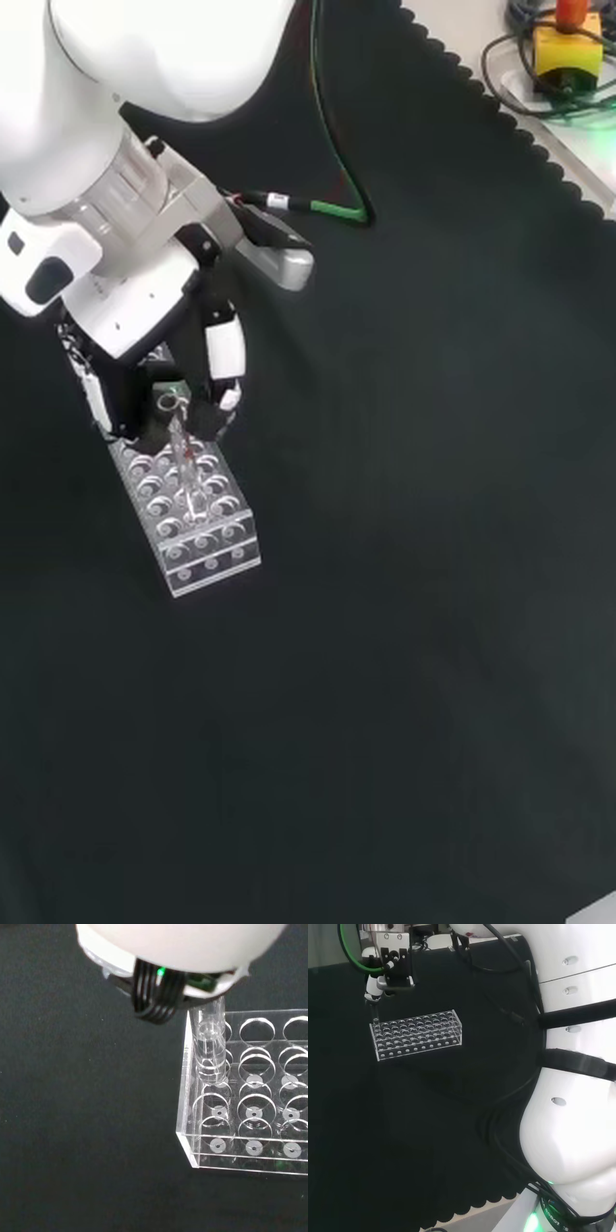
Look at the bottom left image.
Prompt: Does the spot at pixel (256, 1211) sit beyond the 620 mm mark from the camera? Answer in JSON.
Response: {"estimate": false}

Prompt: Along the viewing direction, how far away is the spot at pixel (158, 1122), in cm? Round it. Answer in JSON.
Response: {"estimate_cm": 29}

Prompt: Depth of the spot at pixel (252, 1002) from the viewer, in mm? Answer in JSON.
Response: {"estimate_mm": 318}

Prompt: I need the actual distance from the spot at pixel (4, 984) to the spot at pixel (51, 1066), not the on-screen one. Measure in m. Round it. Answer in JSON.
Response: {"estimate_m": 0.11}

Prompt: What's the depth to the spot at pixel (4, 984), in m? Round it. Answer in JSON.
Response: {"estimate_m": 0.39}

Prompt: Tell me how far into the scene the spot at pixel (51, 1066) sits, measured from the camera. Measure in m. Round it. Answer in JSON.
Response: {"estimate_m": 0.33}

